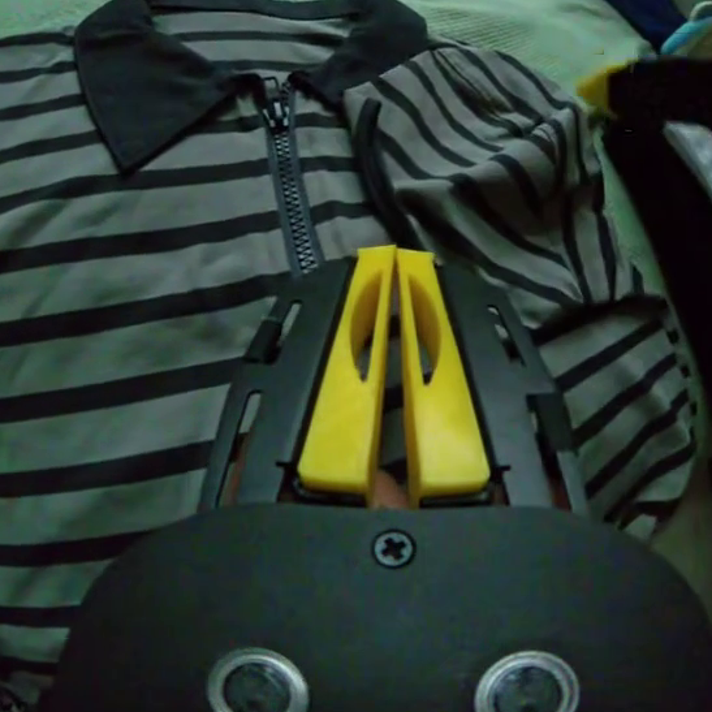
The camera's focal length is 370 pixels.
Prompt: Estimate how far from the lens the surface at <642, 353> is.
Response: 0.262 m

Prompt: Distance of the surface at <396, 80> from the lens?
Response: 0.241 m

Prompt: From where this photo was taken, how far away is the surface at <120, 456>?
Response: 0.171 m

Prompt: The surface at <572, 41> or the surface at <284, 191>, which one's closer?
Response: the surface at <284, 191>

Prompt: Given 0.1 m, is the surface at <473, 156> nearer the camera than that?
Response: no

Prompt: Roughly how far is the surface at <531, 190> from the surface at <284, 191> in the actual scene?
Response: 0.182 m

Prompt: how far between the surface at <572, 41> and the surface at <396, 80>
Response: 0.524 m

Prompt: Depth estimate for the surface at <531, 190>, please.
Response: 0.234 m

